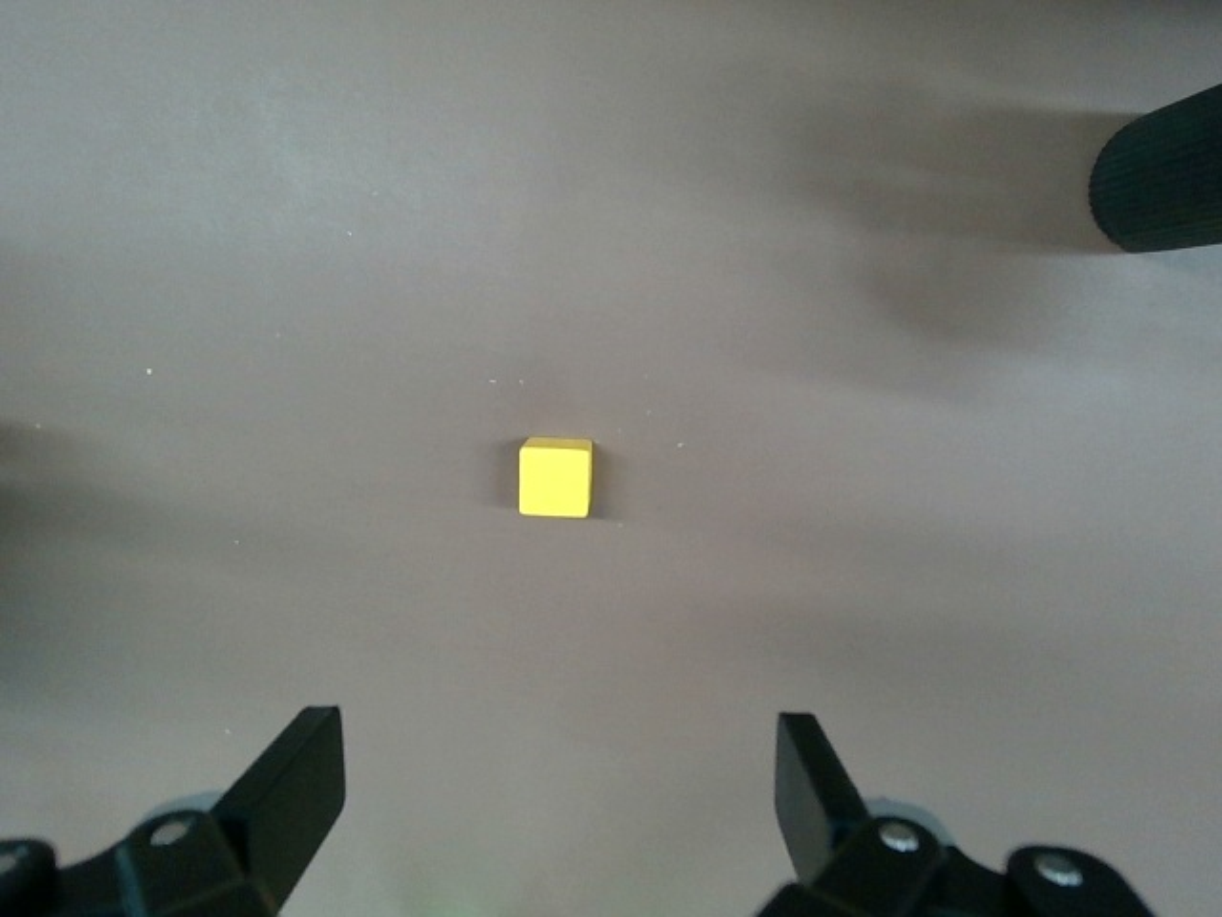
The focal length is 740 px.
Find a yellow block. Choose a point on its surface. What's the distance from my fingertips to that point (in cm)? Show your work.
Where the fingertips would meet: pixel (567, 730), depth ≈ 16.4 cm
Yellow block: pixel (554, 467), depth ≈ 52.1 cm
Ahead = object depth - fingertip depth = 52.1 - 16.4 = 35.7 cm
Right of the fingertips ≈ -3.2 cm
Down from the fingertips ≈ -5.6 cm
Distance = √(ahead² + right² + down²) = √(35.7² + (-3.2)² + (-5.6)²) = 36.3 cm
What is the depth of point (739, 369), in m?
0.555
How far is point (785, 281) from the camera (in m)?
0.542
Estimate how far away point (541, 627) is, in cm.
59.6
